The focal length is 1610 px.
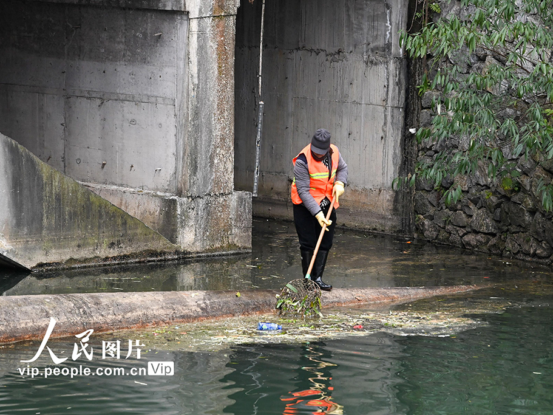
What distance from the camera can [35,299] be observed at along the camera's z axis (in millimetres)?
14120

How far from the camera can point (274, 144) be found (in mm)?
28204

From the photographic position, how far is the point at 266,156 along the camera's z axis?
93.3 feet

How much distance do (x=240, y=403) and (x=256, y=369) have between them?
1260mm

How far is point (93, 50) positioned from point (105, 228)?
3213 millimetres

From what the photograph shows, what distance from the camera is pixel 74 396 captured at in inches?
441

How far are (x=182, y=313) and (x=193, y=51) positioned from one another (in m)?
6.65

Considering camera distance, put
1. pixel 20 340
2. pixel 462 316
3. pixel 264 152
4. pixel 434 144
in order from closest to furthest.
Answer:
1. pixel 20 340
2. pixel 462 316
3. pixel 434 144
4. pixel 264 152

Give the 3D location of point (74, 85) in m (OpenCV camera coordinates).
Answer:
(-2.87, -1.73, 22.94)

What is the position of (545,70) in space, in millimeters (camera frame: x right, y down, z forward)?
(2918, -1489, 17480)

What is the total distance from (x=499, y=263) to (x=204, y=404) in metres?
11.0

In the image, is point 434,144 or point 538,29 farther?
point 434,144

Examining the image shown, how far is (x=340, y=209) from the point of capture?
26.5 m

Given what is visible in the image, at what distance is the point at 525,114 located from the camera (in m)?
19.1

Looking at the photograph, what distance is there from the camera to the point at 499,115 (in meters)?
21.7

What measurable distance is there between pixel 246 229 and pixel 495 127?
16.7 ft

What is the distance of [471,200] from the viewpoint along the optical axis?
23279 millimetres

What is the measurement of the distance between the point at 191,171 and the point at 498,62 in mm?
4422

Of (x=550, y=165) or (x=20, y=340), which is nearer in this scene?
(x=20, y=340)

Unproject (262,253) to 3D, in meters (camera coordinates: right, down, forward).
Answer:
(-0.19, 0.64, 22.35)

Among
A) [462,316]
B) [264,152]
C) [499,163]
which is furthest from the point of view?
[264,152]

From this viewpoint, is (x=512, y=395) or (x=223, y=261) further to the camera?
(x=223, y=261)

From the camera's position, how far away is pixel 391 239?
81.2 ft
